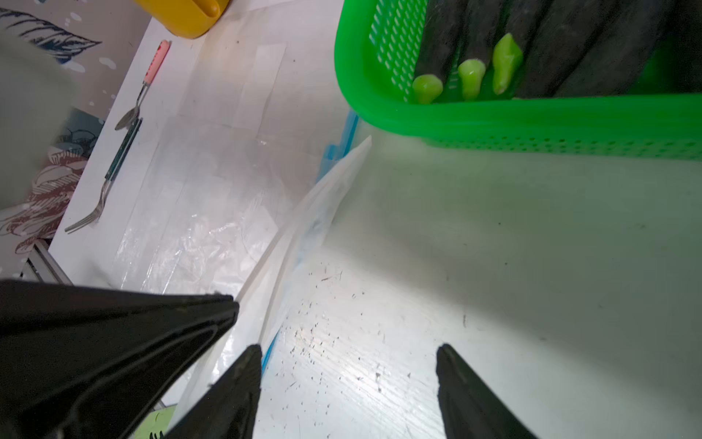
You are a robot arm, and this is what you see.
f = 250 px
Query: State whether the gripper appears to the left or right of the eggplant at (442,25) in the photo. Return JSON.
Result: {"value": "left"}
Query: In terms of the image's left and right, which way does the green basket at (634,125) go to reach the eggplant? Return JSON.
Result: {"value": "left"}
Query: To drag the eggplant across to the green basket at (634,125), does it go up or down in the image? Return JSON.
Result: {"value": "down"}
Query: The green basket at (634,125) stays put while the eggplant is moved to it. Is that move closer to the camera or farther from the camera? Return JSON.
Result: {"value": "closer"}
